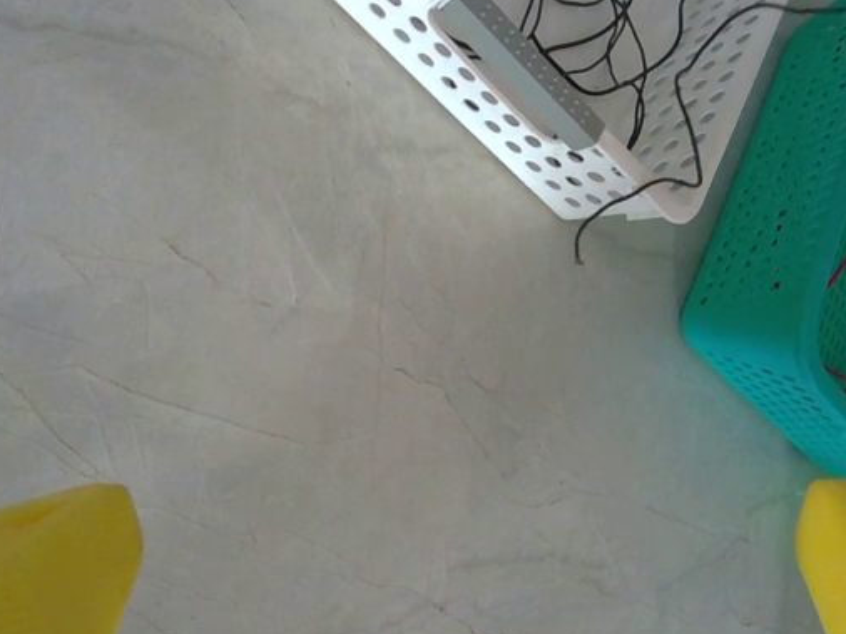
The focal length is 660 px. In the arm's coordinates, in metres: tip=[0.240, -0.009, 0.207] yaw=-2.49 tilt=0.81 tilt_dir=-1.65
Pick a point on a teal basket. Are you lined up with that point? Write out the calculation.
Teal basket: pixel (773, 268)
Where the gripper would land, going straight down: (175, 414)
Gap right in the picture ≈ 0.282 m
Gap up in the picture ≈ 0.066 m
Picture right, in the arm's axes = (cos(yaw), sin(yaw)) = (cos(-2.49), sin(-2.49)) = (-0.795, -0.606)
Picture up, in the arm's axes = (-sin(yaw), cos(yaw)) = (0.606, -0.795)
Move = gap right × picture right + gap up × picture up = 0.282 × (-0.795, -0.606) + 0.066 × (0.606, -0.795) = (-0.184, -0.223) m
New position = tip + move = (0.240, -0.009) + (-0.184, -0.223) = (0.056, -0.232) m
Distance to move = √((-0.184)² + (-0.223)²) = 0.289 m
Lined up (within 0.02 m)? 0.289 ≥ 0.02, so no
